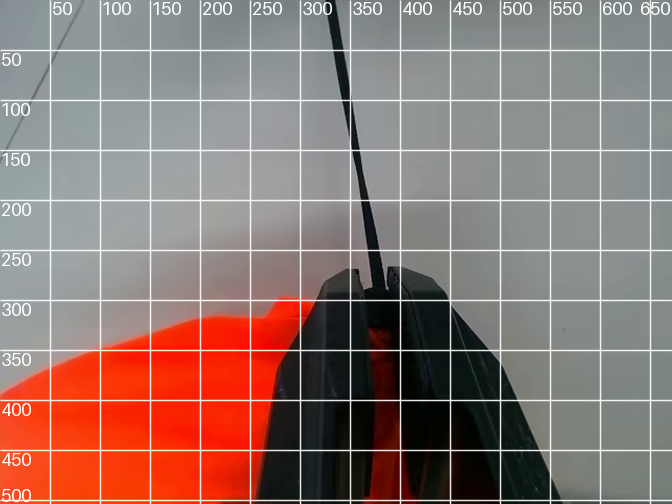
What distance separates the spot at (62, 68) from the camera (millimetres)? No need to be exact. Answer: 276 millimeters
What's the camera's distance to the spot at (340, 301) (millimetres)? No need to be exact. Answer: 76 millimeters
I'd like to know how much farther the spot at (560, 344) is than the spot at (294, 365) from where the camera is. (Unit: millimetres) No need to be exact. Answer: 39 millimeters
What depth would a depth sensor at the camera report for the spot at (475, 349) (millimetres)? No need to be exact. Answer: 68 millimeters
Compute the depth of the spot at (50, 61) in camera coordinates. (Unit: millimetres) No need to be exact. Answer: 287 millimeters
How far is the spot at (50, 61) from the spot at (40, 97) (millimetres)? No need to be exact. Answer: 34 millimeters
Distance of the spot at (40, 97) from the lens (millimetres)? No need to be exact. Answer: 273 millimeters
